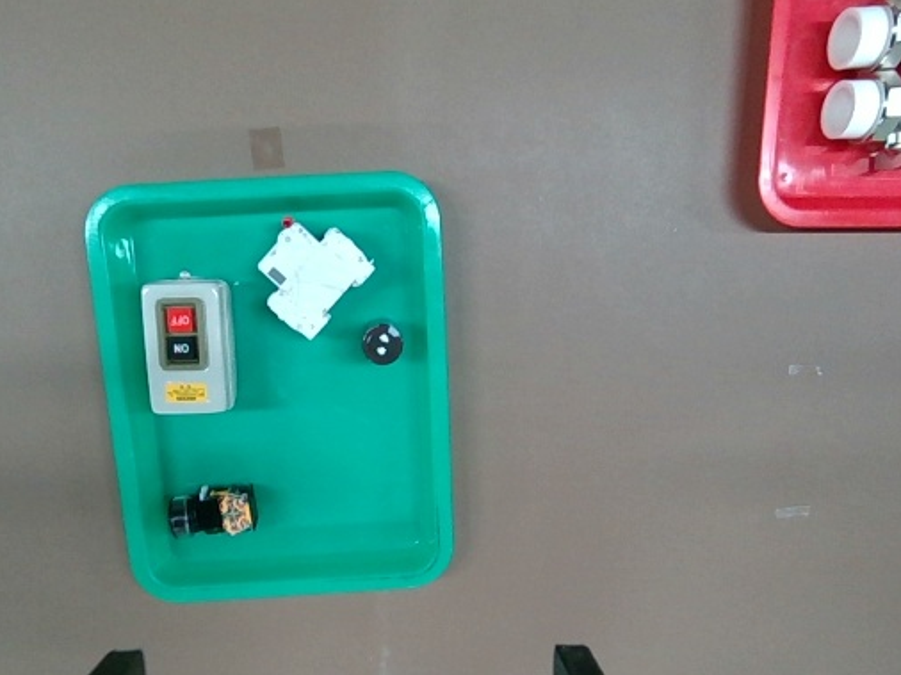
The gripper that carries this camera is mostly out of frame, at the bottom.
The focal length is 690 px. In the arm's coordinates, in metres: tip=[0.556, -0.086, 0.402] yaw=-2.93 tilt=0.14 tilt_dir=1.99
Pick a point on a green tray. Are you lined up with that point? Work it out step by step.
Green tray: at (339, 437)
Spot straight below the gripper: (370, 366)
Error right in the picture ≈ -0.027 m
Error up in the picture ≈ -0.058 m
Picture right, in the arm's axes = (cos(yaw), sin(yaw)) = (cos(-2.93), sin(-2.93)) = (-0.978, -0.210)
Picture up, in the arm's axes = (-sin(yaw), cos(yaw)) = (0.210, -0.978)
Move = error right × picture right + error up × picture up = -0.027 × (-0.978, -0.210) + (-0.058) × (0.210, -0.978) = (0.014, 0.062) m
Goal = tip + move = (0.556, -0.086) + (0.014, 0.062) = (0.570, -0.024) m
Length of the move = √(0.014² + 0.062²) = 0.064 m
Lined up (within 0.02 m)? 0.064 ≥ 0.02, so no
